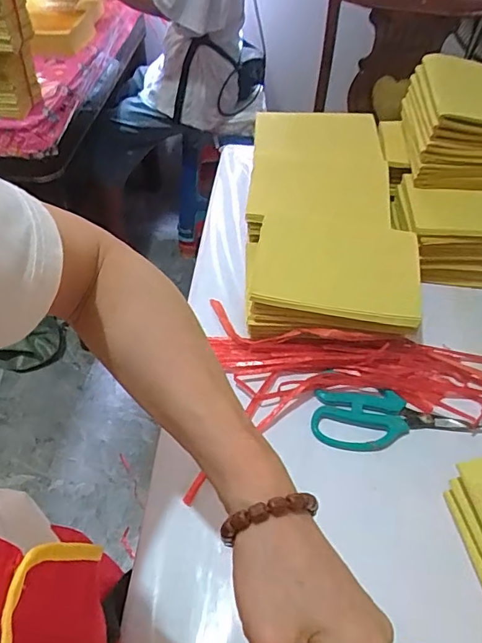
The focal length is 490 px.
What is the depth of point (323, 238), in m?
0.544
